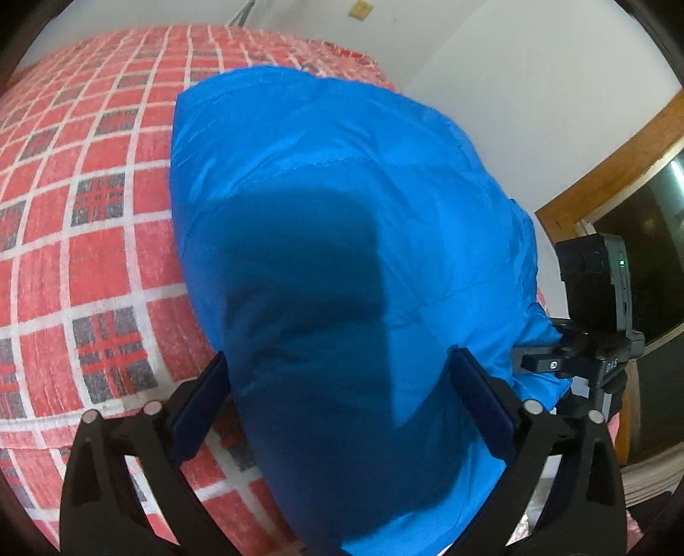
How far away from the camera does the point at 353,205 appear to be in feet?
0.33

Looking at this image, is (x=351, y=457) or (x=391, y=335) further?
(x=391, y=335)

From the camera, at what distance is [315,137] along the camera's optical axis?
0.11 meters

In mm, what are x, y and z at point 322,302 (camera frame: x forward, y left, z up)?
(89, 7, -7)

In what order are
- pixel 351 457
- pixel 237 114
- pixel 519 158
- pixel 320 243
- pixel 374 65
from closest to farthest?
pixel 351 457, pixel 320 243, pixel 237 114, pixel 374 65, pixel 519 158

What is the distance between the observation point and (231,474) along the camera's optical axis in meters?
0.09

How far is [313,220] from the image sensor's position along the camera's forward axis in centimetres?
9.6

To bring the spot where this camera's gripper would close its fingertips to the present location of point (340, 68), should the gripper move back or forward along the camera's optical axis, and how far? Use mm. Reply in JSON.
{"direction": "forward", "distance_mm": 289}

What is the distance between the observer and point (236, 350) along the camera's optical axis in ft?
0.29

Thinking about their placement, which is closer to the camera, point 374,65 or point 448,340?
point 448,340

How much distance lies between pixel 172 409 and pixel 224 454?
0.05 meters

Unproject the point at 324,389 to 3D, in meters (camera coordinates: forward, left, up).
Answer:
(0.082, 0.006, -0.036)

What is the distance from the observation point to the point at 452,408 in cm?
9.7

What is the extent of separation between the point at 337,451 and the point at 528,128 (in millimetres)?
1254

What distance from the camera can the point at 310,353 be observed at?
85 mm

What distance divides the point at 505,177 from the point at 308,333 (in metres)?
1.21

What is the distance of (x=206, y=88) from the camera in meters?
0.12

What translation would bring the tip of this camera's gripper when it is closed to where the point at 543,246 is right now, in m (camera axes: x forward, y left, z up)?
(0.728, -0.840, 0.181)

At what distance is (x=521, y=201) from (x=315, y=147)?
3.751ft

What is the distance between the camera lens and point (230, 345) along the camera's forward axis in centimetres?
9.0

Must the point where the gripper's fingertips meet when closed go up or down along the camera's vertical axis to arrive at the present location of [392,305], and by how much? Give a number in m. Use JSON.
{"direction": "up", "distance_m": 0.026}

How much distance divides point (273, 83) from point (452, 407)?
0.21 metres

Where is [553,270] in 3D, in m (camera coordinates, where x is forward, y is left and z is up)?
(0.837, -0.877, 0.044)

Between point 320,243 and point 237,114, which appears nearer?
point 320,243

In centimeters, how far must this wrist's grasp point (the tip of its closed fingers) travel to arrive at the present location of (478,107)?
131.9

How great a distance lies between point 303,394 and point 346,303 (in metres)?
0.04

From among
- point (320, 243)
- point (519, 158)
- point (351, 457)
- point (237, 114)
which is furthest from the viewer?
point (519, 158)
